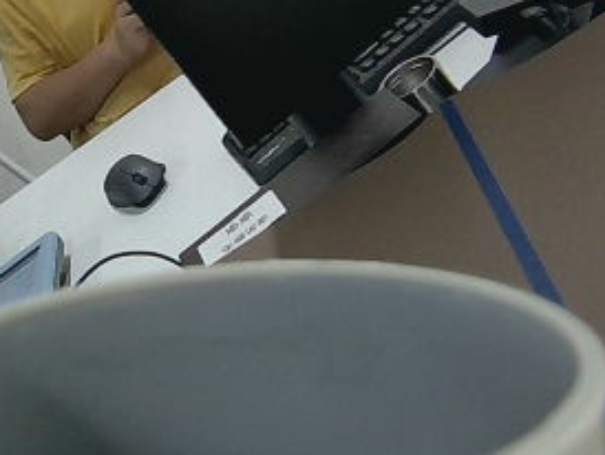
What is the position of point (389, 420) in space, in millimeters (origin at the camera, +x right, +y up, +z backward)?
(12, -28, -157)

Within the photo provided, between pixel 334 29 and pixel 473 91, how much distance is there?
12.4 cm

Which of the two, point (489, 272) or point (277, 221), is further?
point (277, 221)

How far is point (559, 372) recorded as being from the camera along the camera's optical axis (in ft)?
0.432

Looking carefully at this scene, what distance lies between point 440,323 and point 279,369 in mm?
26

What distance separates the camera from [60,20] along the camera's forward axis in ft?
5.182

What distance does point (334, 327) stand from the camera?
0.512 ft

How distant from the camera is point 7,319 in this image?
14.2 cm

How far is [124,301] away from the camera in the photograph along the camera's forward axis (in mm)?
151

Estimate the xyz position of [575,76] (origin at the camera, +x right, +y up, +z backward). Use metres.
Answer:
(0.167, 0.094, -0.655)

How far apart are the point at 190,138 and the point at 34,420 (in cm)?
109.8

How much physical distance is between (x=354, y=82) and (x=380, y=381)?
0.770 metres

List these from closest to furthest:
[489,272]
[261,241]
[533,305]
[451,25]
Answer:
[533,305]
[489,272]
[261,241]
[451,25]

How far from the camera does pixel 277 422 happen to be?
0.161m

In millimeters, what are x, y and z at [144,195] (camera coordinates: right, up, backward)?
(-180, 36, -1159)

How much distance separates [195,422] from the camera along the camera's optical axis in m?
0.159

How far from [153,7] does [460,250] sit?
276 mm

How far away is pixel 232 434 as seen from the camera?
160 millimetres

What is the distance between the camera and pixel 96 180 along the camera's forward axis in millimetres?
1324

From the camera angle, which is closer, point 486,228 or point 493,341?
point 493,341

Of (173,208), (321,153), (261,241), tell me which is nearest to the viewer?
(261,241)

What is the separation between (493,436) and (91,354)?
57mm
